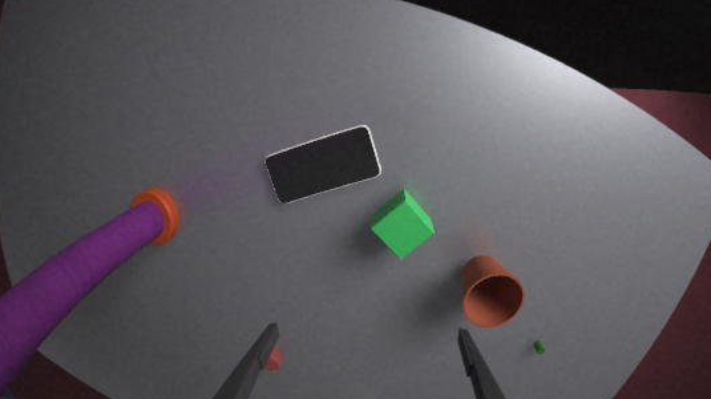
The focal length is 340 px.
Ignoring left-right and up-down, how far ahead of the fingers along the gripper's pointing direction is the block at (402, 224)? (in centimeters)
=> Around 24.7 cm.
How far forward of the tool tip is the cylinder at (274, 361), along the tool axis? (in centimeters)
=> Around 28.9 cm.
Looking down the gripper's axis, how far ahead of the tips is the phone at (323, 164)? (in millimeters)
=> Around 291 mm.
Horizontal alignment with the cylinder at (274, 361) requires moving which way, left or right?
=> Left.
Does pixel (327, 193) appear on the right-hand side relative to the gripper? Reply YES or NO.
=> NO.
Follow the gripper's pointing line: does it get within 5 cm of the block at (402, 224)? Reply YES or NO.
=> YES.
